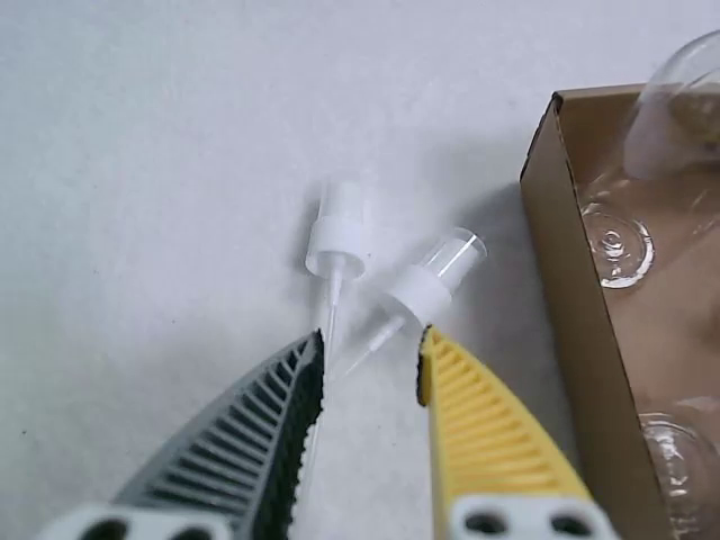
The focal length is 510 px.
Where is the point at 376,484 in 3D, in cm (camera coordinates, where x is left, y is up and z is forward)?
(-0.6, -7.9, 19.0)

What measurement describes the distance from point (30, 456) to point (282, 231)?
0.444 feet

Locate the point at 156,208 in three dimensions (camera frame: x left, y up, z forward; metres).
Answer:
(0.096, 0.030, 0.239)

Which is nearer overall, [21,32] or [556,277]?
[556,277]

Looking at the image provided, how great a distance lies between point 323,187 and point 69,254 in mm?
120

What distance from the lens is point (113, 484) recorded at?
7.47 inches

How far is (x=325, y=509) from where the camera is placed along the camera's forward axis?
18.9 centimetres

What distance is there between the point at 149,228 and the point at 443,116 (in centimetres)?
15.0

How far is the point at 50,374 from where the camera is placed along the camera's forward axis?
21.4 cm

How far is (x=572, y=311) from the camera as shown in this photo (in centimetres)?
18.4

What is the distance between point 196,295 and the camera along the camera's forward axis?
0.720 ft

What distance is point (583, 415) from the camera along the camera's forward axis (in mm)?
182

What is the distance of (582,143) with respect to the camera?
0.205 metres

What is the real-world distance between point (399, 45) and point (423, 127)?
0.062 meters

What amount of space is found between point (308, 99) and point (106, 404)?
170 millimetres

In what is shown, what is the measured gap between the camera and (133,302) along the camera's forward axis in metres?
0.221

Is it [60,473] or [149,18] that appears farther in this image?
[149,18]

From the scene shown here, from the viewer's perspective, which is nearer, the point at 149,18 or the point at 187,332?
the point at 187,332

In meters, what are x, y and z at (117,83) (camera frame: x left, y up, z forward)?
(0.135, 0.105, 0.282)

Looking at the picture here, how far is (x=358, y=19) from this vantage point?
11.34 inches

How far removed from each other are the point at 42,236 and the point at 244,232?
0.100m
